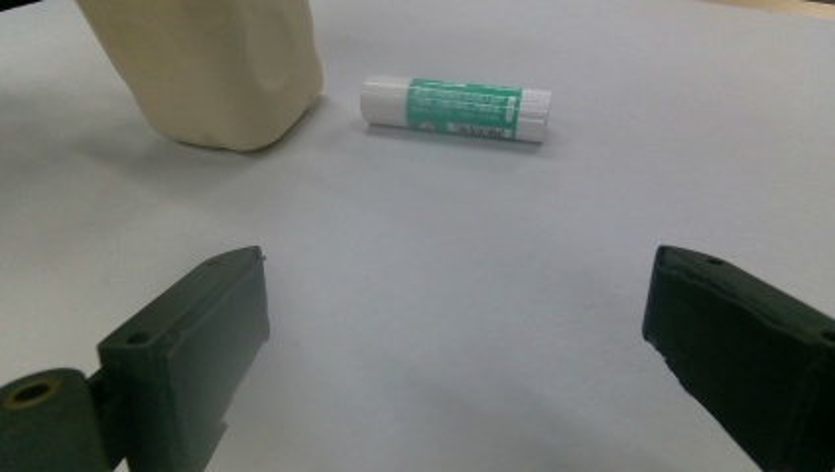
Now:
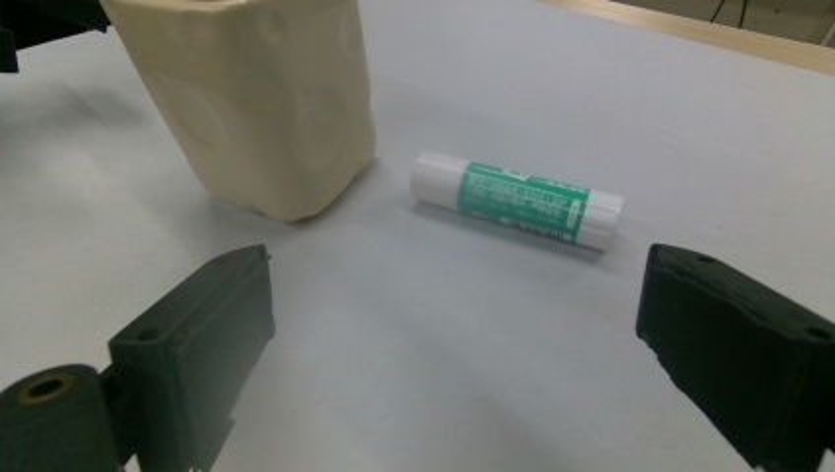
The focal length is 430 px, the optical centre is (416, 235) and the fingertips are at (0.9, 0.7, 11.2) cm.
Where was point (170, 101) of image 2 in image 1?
[114, 29]
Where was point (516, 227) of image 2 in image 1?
[462, 131]
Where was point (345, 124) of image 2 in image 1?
[293, 51]
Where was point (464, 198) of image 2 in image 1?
[412, 109]
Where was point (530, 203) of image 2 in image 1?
[472, 105]
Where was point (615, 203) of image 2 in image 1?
[545, 97]
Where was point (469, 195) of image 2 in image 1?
[417, 106]
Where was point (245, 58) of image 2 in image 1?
out of view
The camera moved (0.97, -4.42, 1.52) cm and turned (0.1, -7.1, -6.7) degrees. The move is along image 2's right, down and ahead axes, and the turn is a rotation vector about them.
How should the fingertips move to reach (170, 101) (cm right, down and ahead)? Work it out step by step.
Same point in image 1: (114, 29)
Lens distortion: small
With the camera's turn undone = (114, 29) rotated by (-0.1, 7.1, 6.7) degrees = (211, 16)
Shift in y = 16 − 101 = -85 px
Pixels from centre = 16 − 235 = -219 px
Depth = (focal length × move down − pixels from centre × move ahead) ÷ shift = (430 × (-4.42) − (-219) × 1.52) ÷ (-85) = (-1900.6 − (-332.88)) ÷ (-85) = -1567.72 ÷ (-85) = 18.4 cm
Right of the camera = (x − centre x) × depth ÷ focal length = (170 − 416) × 18.4 ÷ 430 = -10.5 cm
Down from the camera = (y − centre y) × depth ÷ focal length = (101 − 235) × 18.4 ÷ 430 = -5.7 cm
Offset = (right, down, depth) − fingertips = (-10.5, -5.7, 18.4) − (0.9, 0.7, 11.2) = (-11.4, -6.4, 7.2) cm
Between the fingers? no
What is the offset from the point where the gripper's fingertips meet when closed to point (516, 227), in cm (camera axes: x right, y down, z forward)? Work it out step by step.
Same point in image 1: (462, 131)
Lens distortion: small
With the camera's turn undone = (462, 131) rotated by (-0.1, 7.1, 6.7) degrees = (529, 139)
Shift in y = 139 − 227 = -88 px
Pixels from centre = 139 − 235 = -96 px
Depth = (focal length × move down − pixels from centre × move ahead) ÷ shift = (430 × (-4.42) − (-96) × 1.52) ÷ (-88) = (-1900.6 − (-145.92)) ÷ (-88) = -1754.68 ÷ (-88) = 19.9 cm
Right of the camera = (x − centre x) × depth ÷ focal length = (516 − 416) × 19.9 ÷ 430 = 4.6 cm
Down from the camera = (y − centre y) × depth ÷ focal length = (227 − 235) × 19.9 ÷ 430 = -0.4 cm
Offset = (right, down, depth) − fingertips = (4.6, -0.4, 19.9) − (0.9, 0.7, 11.2) = (3.7, -1.1, 8.7) cm
Between the fingers? no
